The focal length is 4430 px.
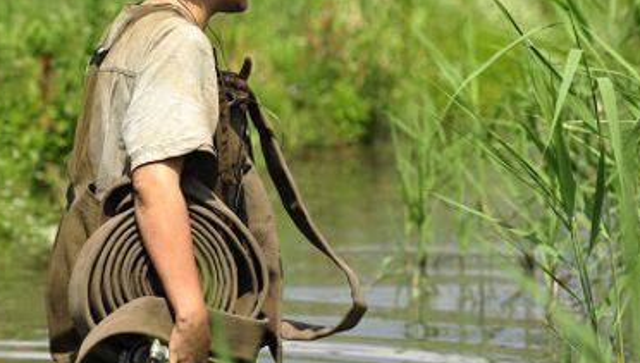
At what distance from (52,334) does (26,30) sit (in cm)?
1037

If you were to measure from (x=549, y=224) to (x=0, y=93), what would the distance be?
258 inches

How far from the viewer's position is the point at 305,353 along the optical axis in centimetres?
1641

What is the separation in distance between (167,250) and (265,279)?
2.39 feet

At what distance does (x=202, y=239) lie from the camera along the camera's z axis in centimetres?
1170

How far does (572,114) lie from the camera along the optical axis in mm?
16547

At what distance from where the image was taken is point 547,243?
14962mm

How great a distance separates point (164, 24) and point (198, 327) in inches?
34.1

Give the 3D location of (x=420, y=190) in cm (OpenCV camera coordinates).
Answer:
(40, 3, 1745)

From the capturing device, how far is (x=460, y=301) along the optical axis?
1819 cm

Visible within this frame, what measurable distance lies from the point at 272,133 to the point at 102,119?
0.82 meters

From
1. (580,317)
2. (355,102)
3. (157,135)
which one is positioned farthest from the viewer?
(355,102)

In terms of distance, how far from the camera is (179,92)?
1137 cm

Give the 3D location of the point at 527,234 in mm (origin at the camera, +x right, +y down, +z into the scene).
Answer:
(688, 177, 14688)

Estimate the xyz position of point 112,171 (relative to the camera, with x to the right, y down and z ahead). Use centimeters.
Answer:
(-55, -3, 1179)

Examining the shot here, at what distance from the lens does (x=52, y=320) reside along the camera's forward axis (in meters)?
12.2

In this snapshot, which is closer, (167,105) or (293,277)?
(167,105)

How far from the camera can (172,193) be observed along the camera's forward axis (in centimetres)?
1125

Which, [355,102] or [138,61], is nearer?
[138,61]

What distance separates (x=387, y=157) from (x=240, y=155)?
46.5 ft

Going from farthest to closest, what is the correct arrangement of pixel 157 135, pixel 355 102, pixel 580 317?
1. pixel 355 102
2. pixel 580 317
3. pixel 157 135

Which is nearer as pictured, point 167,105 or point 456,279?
point 167,105

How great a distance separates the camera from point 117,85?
38.5 feet
